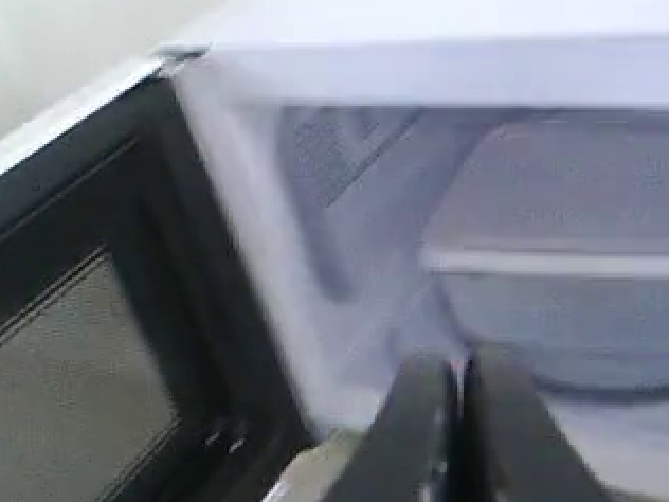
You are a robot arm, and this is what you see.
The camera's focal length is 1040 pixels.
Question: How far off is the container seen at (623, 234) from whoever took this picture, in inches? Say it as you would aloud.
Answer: twenty inches

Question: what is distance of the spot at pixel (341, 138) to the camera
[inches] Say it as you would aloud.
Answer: twenty-four inches

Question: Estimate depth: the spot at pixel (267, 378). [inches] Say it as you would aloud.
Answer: twenty-three inches

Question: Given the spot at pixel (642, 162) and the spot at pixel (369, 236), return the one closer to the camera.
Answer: the spot at pixel (642, 162)

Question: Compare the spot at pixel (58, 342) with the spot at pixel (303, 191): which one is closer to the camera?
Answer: the spot at pixel (58, 342)

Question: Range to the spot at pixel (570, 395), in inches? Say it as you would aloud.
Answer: twenty inches

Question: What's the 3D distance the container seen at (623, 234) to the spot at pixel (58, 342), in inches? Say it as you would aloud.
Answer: ten inches

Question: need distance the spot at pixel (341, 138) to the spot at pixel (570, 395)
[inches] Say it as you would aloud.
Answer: eight inches

